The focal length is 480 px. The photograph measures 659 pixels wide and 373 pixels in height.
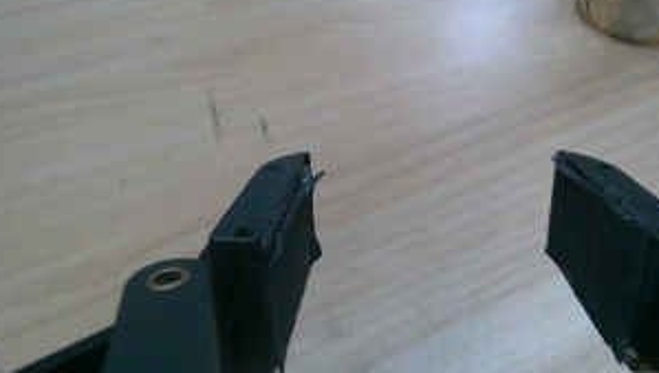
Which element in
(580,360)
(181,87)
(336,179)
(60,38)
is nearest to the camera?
(580,360)

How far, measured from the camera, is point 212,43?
0.268 m

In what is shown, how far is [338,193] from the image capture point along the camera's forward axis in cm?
19.6

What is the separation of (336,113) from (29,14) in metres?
0.214

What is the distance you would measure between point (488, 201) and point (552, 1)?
0.151m

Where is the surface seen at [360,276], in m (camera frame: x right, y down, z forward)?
(0.011, 0.032, 0.172)

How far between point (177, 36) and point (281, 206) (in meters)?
0.224

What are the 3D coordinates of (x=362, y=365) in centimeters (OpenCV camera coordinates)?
(1.1, 5.6, 15.4)

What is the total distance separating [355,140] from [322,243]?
0.053 m

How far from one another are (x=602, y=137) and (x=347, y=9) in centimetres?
15.7

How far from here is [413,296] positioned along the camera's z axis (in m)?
0.165

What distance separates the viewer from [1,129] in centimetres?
24.5

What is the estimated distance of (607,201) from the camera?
76 millimetres

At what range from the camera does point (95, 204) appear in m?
0.209

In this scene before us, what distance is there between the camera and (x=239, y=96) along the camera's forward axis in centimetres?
24.0

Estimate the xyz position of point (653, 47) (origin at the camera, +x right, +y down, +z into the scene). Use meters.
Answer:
(0.168, -0.072, 0.226)

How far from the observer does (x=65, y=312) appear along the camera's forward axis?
0.181 m

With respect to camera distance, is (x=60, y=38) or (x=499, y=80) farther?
(x=60, y=38)

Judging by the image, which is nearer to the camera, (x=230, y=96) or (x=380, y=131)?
(x=380, y=131)

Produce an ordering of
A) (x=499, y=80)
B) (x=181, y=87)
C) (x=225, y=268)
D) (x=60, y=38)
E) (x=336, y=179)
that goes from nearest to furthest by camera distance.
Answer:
(x=225, y=268) → (x=336, y=179) → (x=499, y=80) → (x=181, y=87) → (x=60, y=38)

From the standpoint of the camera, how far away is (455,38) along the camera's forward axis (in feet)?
0.815

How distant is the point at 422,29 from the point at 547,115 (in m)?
0.087

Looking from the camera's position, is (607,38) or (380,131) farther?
(607,38)
